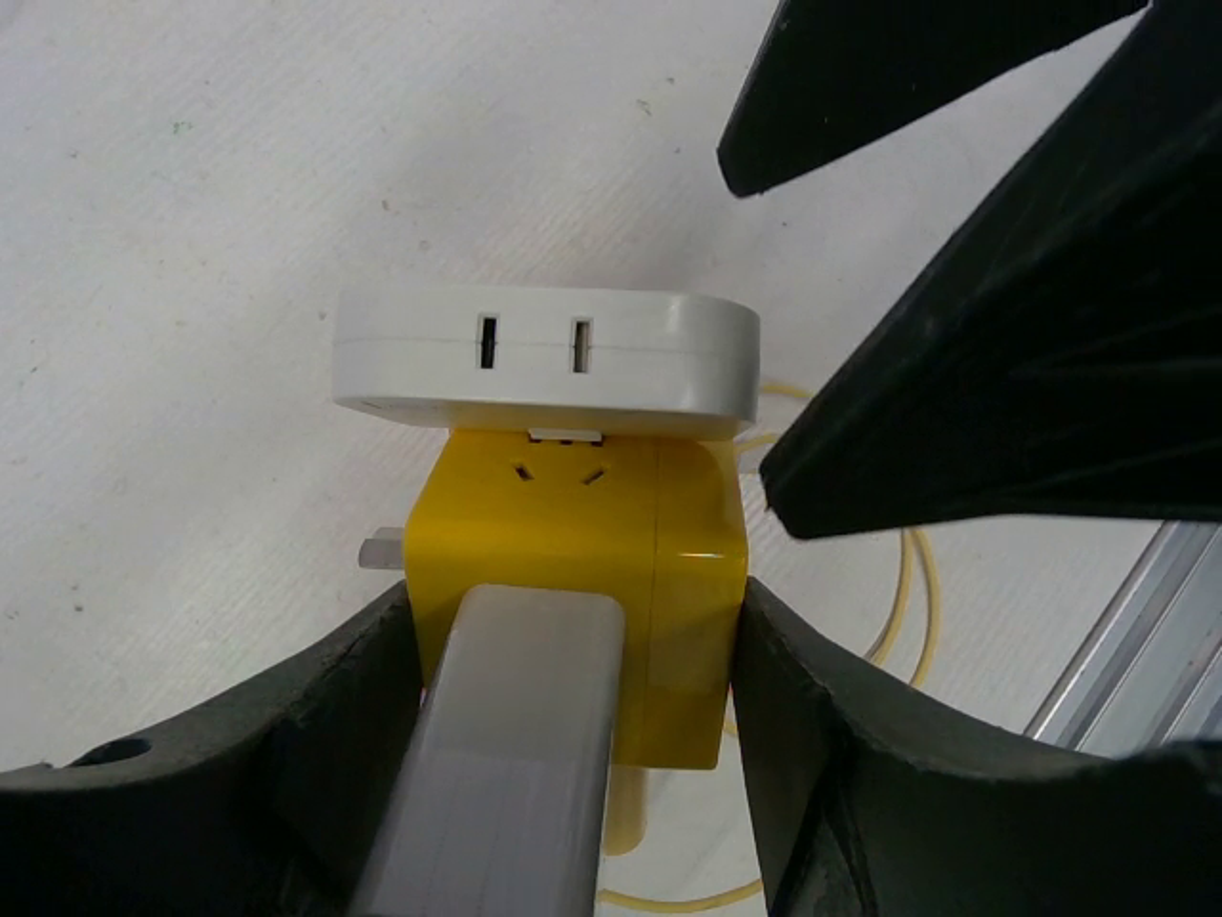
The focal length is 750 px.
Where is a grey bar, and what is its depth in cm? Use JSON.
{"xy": [489, 831], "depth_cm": 8.6}
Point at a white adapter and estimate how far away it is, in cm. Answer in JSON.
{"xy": [558, 363], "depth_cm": 10.1}
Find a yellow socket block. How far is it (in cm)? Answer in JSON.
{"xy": [631, 520], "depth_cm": 12.5}
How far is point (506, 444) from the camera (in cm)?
13.9
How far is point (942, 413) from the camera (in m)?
0.079
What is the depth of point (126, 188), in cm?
24.0
